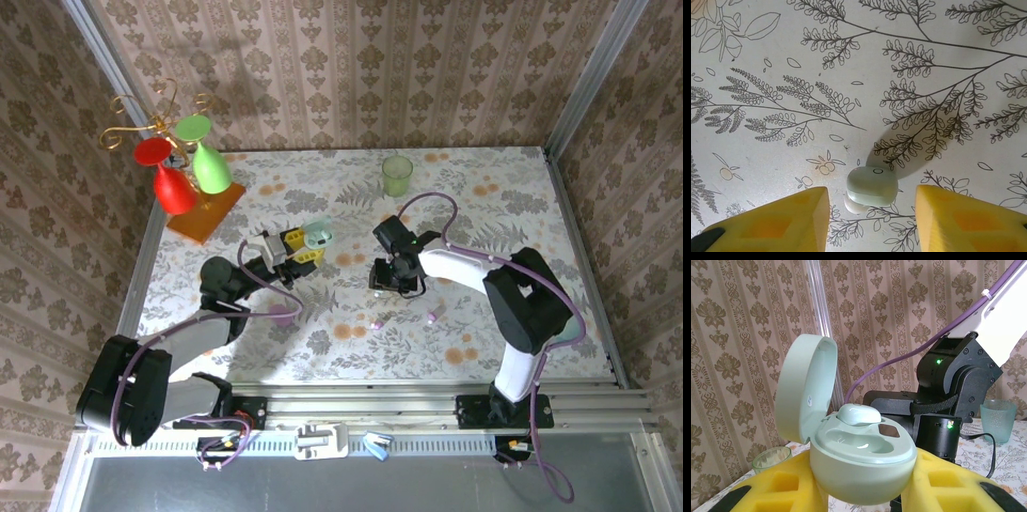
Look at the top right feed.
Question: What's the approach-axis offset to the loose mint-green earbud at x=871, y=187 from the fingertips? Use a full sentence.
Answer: The fingertips would draw level with the loose mint-green earbud at x=871, y=187 after a forward move of 0.008 metres.

